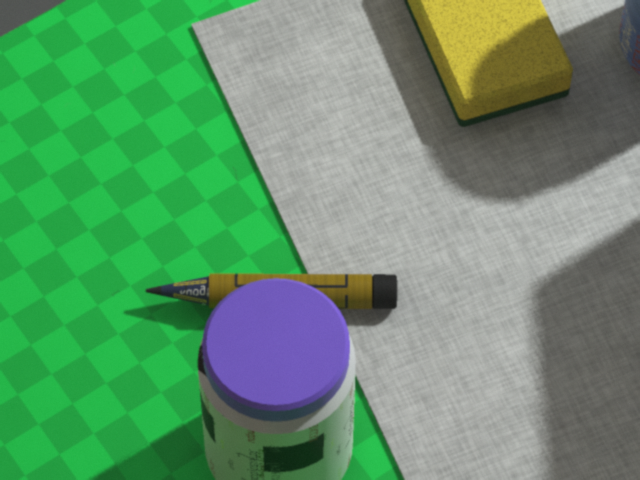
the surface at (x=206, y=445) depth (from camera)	115.0 cm
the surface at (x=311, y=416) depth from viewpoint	108.2 cm
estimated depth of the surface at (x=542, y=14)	126.8 cm
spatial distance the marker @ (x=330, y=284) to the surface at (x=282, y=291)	11.0 cm
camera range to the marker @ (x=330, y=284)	120.0 cm
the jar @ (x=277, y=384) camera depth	107.0 cm
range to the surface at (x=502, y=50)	125.7 cm
